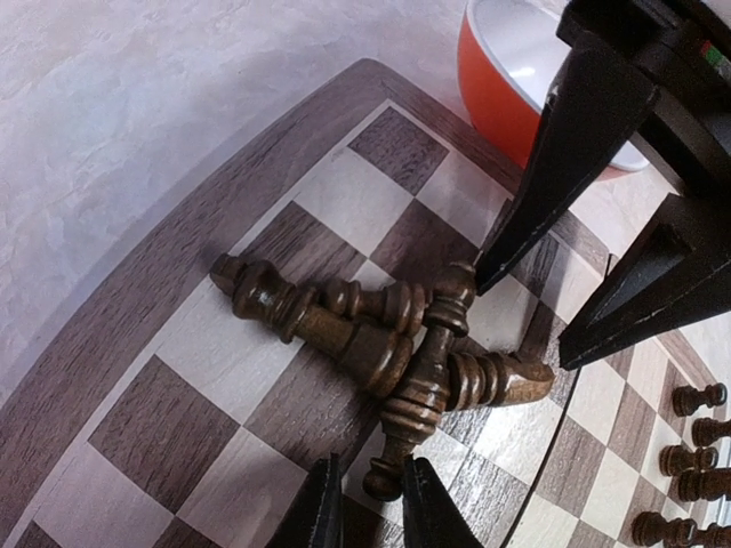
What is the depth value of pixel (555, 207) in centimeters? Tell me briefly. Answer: Along the camera's viewing axis, pixel (555, 207) is 9.0cm out.
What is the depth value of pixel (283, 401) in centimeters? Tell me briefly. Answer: Along the camera's viewing axis, pixel (283, 401) is 10.1cm out.
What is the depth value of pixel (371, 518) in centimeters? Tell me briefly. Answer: Along the camera's viewing axis, pixel (371, 518) is 9.6cm out.
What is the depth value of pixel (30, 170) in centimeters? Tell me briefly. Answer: Along the camera's viewing axis, pixel (30, 170) is 11.8cm out.
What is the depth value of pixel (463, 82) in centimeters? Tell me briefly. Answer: Along the camera's viewing axis, pixel (463, 82) is 16.9cm out.
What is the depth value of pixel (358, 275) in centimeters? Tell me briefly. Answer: Along the camera's viewing axis, pixel (358, 275) is 12.1cm out.
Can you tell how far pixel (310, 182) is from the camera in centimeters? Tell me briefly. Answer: The distance from the camera to pixel (310, 182) is 12.7cm.
